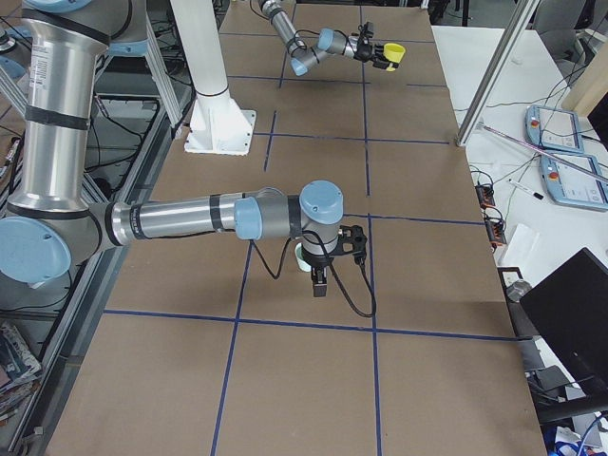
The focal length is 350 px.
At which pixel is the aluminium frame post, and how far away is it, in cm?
(522, 16), 101.6 cm
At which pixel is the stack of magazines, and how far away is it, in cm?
(20, 366), 152.9 cm
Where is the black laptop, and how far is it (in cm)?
(570, 305), 82.3 cm
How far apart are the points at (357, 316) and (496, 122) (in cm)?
127.1
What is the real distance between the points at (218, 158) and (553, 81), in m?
1.792
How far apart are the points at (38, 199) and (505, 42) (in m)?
1.279
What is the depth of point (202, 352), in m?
0.971
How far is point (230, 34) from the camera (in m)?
1.949
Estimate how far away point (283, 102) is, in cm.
161.2
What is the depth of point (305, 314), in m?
1.031
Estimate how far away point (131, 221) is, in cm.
71.7
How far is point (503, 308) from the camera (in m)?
1.045
